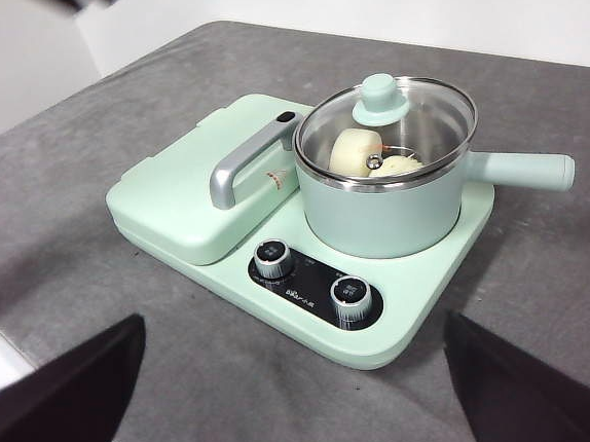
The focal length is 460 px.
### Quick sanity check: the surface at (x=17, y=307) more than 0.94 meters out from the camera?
No

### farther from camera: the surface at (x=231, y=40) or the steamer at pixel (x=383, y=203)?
The surface at (x=231, y=40).

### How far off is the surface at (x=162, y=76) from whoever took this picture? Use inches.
36.2 inches from the camera.

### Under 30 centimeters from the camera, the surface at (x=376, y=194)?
No

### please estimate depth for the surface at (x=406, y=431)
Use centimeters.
36.1 centimeters.

